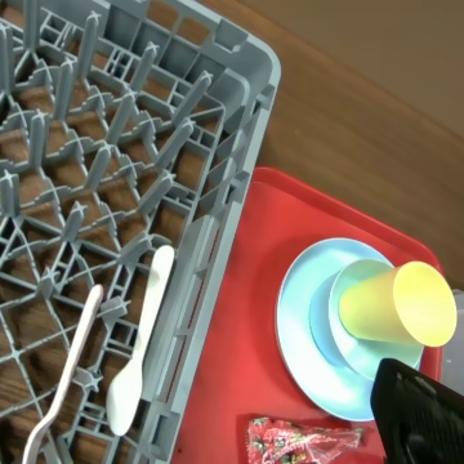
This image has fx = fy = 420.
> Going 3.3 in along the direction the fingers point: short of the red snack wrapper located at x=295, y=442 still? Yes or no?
yes
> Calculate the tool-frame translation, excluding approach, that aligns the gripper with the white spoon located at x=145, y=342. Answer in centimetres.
left by 2.3 cm and down by 16.0 cm
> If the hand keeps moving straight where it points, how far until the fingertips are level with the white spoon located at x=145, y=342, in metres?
~0.199 m
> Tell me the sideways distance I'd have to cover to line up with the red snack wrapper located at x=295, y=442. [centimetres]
right by 11.4 cm
